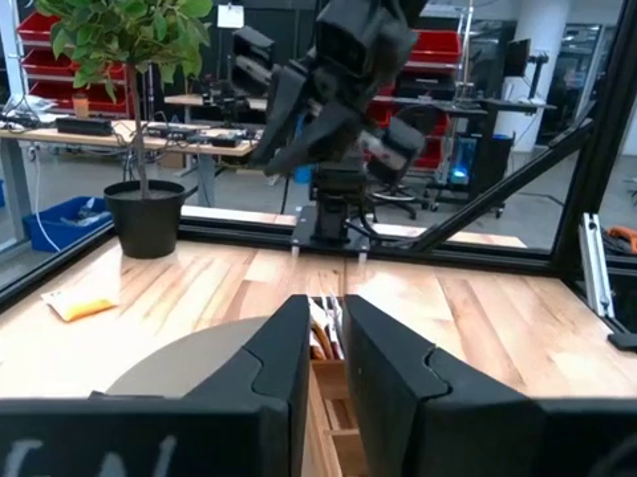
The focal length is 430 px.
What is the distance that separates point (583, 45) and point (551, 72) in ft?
1.333

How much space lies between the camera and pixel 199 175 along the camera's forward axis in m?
2.276

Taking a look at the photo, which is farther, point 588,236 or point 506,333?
point 588,236

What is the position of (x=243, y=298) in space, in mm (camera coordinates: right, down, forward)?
(-97, 77, 546)

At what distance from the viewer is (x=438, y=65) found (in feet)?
11.734

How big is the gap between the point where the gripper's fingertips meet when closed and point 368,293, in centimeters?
48.5

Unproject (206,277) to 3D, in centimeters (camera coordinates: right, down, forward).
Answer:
(-15.8, 5.5, 59.2)

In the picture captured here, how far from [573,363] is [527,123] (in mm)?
3952

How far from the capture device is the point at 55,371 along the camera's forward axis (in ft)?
1.261

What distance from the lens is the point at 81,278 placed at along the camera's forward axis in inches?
21.84

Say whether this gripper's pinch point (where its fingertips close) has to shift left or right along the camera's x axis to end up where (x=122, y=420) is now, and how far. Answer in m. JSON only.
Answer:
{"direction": "left", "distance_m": 0.018}

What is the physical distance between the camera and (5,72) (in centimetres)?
445.4

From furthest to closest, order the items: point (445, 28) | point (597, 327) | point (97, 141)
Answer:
point (445, 28), point (97, 141), point (597, 327)

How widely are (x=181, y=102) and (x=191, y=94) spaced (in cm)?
21.0

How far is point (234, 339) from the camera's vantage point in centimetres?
45.9

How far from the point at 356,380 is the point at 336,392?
0.301 m

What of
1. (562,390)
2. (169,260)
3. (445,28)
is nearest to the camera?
(562,390)

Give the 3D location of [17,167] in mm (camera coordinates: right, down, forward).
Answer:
(-1796, -425, 2425)

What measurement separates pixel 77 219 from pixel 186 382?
8.724 feet

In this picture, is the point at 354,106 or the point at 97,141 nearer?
the point at 354,106

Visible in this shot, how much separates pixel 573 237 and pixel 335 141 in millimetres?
488

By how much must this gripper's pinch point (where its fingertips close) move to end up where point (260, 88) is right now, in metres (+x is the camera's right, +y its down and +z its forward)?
(-0.055, -0.157, 0.278)

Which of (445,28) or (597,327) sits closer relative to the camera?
(597,327)

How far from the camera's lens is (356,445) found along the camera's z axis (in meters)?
0.292

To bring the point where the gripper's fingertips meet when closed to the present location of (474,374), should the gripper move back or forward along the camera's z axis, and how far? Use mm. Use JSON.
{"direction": "back", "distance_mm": 42}

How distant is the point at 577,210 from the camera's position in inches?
25.62

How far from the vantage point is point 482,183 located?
11.848 feet
